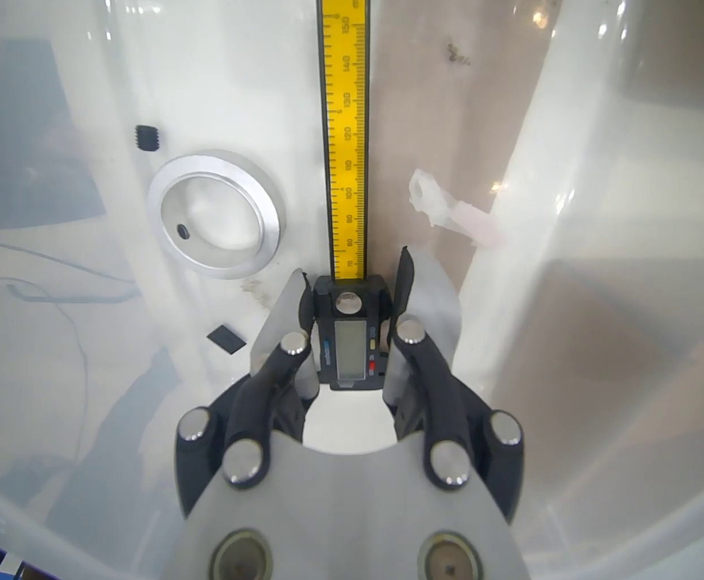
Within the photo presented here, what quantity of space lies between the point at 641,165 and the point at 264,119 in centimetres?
13.0

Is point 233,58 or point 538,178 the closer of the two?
point 233,58

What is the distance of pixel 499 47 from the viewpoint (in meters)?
0.075

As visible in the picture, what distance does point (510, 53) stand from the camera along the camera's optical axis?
76mm

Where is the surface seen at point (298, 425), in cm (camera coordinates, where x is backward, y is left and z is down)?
(-8.4, 1.6, 4.1)

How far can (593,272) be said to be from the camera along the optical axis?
108 mm

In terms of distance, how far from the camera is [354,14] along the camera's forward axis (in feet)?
0.217

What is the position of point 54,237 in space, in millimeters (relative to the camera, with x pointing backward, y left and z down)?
(-104, 124, -21)

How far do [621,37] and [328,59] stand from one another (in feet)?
0.311

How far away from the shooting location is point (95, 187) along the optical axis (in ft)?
0.308

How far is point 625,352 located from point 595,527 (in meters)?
0.070

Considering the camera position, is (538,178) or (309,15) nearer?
(309,15)

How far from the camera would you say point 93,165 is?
90 millimetres

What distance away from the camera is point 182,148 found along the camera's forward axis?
0.088m

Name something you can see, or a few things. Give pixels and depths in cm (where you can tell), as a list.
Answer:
- yellow scale (345,131): 8.2 cm
- silver metal ring (215,212)
- clear plastic scrap (444,210)

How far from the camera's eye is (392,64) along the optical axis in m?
0.078

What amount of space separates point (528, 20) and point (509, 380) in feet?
0.545

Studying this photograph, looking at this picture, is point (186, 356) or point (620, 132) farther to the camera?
point (186, 356)
